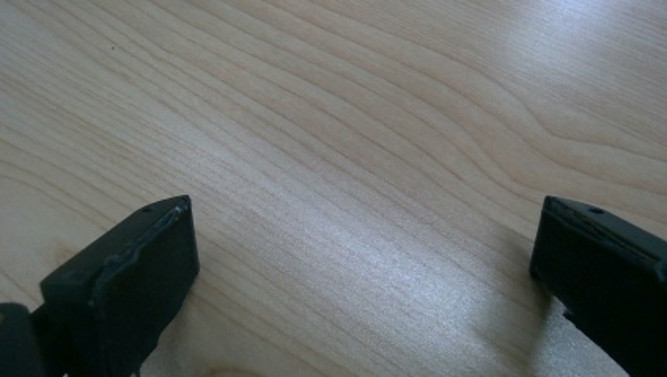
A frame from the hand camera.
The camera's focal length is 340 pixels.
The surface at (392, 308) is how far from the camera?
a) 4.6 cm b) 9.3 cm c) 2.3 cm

b)

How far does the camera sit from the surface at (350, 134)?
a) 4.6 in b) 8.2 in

a)

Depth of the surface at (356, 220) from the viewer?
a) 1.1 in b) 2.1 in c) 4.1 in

c)

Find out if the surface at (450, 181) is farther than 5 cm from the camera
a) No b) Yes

b)

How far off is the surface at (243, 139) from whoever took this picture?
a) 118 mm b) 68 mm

a)

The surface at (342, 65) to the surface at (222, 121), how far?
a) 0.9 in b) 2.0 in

b)

